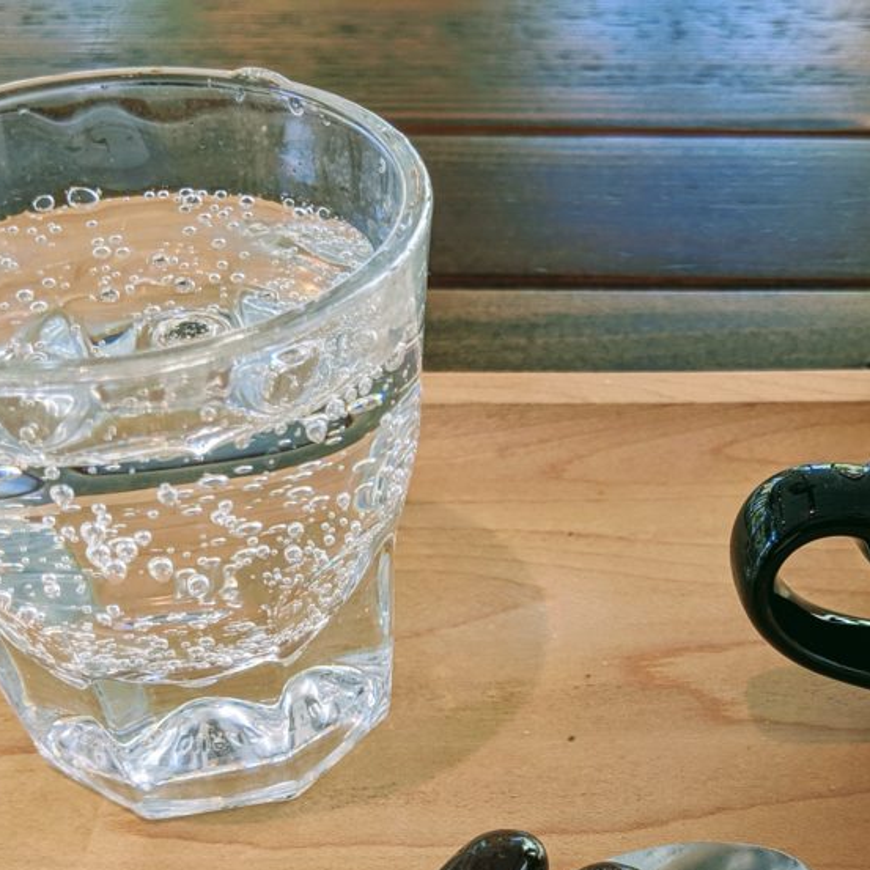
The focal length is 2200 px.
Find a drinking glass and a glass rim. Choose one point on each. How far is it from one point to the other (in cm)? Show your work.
Drinking glass: pixel (137, 460), depth ≈ 27.1 cm
Glass rim: pixel (90, 368), depth ≈ 25.7 cm
Gap in the image plane ≈ 1.0 cm
Depth gap = 27.1 - 25.7 = 1.4 cm
Total distance = sqrt(gap in the image plane^2 + depth gap^2) = sqrt(1.0^2 + 1.4^2) = 1.7 cm
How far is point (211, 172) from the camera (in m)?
0.324
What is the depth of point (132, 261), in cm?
32.4
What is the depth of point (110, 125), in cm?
32.0
